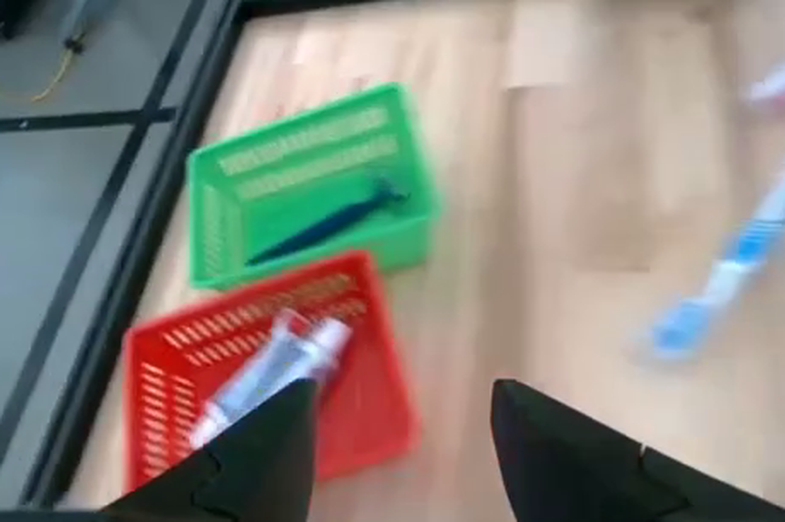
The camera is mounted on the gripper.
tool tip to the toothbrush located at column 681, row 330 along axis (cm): 16.3
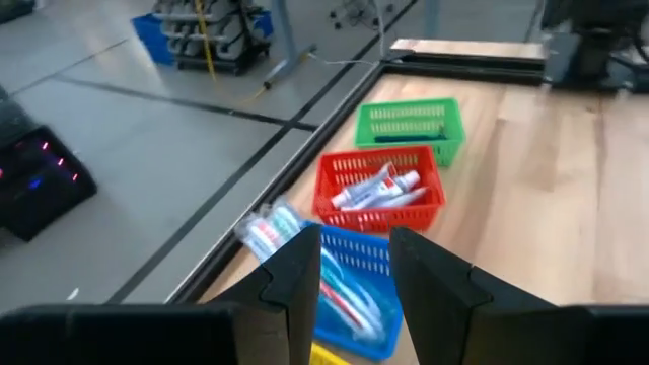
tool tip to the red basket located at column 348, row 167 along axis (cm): 35.8
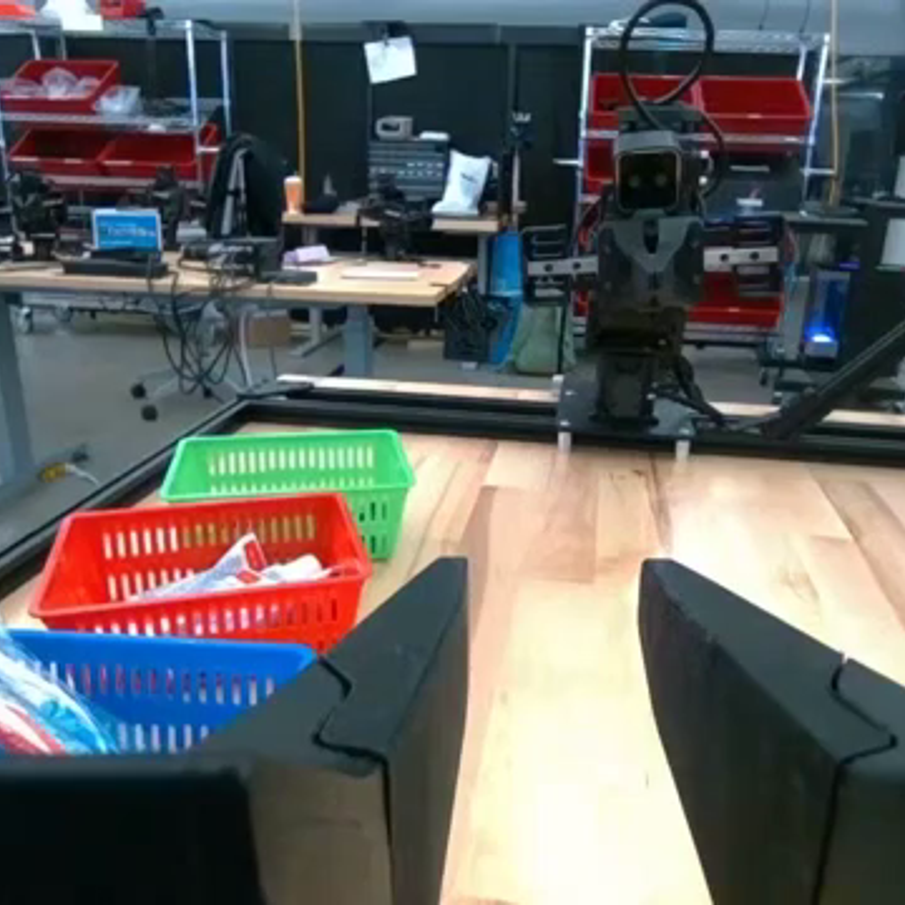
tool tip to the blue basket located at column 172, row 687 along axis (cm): 18.8
